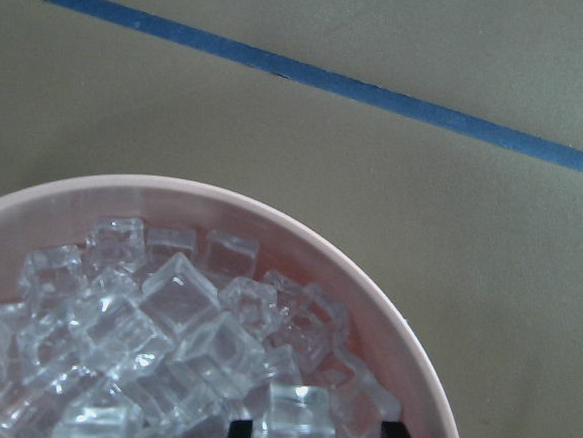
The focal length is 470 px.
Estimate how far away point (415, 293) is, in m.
0.236
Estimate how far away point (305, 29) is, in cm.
23.8
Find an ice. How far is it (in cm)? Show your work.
Location: (52, 276)
Edge pixels: (39, 250), (63, 299)
Size in pixels = sqrt((63 - 39)**2 + (299 - 250)**2) = 55 px
Real size ~ 2.2 cm
Distance from the camera = focal length * real size / size in pixels = 470 * 2.2 / 55 = 18.8 cm
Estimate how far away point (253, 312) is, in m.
0.174
